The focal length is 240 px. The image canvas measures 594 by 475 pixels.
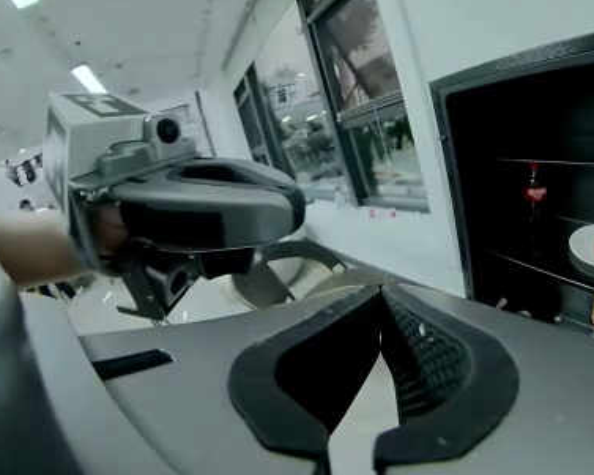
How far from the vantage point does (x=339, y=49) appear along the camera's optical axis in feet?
4.126

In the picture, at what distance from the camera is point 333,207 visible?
80.71 inches

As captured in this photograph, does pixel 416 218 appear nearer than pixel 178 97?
Yes

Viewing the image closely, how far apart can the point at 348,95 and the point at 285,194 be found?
161.4cm

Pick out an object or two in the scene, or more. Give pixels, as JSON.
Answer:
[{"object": "shelf", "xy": [528, 261]}]

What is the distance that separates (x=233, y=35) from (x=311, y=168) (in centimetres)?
197.6

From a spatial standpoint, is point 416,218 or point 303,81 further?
point 303,81

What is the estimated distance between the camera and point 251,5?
1781 millimetres

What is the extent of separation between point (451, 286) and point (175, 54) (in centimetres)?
423.3

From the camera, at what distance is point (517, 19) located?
0.258 m

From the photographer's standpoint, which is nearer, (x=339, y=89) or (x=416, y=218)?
(x=416, y=218)

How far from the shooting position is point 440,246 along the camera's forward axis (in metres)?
0.928

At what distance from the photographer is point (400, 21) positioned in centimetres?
54.9

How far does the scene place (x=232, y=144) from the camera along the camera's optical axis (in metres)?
3.995

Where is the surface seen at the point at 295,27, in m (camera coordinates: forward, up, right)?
(1.449, 1.578, -0.136)

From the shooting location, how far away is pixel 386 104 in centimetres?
109.8

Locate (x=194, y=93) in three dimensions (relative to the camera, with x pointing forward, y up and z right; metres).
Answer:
(4.433, 2.712, -2.271)

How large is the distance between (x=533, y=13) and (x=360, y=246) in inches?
58.29
